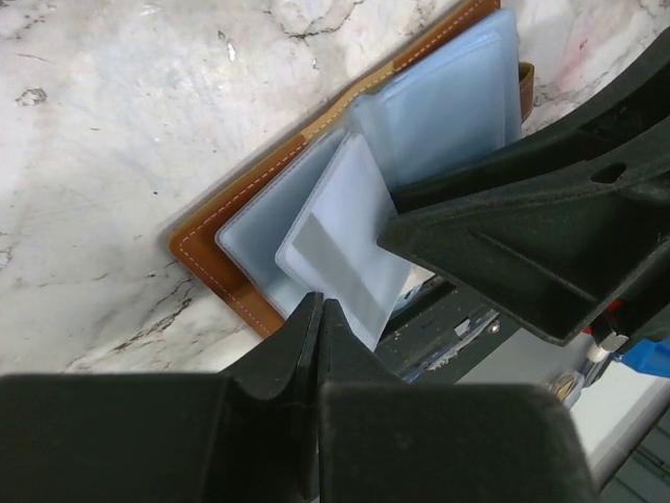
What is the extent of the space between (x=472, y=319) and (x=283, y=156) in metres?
0.237

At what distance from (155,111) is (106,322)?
71mm

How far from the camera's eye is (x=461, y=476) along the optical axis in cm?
2.8

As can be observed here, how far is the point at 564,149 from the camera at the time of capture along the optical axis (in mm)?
155

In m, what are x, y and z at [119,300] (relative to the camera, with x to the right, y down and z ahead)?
(-0.071, 0.016, 0.134)

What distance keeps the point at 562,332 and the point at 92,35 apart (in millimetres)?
171

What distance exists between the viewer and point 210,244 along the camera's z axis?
0.460 feet

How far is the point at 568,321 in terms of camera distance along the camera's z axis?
149 mm

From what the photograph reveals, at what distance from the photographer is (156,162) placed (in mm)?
120

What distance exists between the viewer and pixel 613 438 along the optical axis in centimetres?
208.4

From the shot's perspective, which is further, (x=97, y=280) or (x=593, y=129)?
(x=593, y=129)

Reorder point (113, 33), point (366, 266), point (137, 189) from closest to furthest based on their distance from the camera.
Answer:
point (113, 33) < point (137, 189) < point (366, 266)

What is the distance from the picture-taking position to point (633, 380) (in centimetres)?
228.4

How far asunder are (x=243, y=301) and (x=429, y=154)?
0.097 m

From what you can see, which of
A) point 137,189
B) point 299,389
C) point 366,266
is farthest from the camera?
point 366,266

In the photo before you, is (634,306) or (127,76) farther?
(634,306)

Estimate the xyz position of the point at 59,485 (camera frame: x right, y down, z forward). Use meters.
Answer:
(-0.019, 0.016, 0.028)

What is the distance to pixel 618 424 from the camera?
2128mm

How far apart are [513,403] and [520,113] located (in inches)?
7.09

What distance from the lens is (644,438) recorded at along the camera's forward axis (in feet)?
6.775

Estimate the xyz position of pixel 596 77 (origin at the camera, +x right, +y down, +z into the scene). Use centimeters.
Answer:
(16.2, -10.7, 25.2)

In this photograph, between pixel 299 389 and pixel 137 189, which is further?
pixel 137 189

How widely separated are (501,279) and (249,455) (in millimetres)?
131
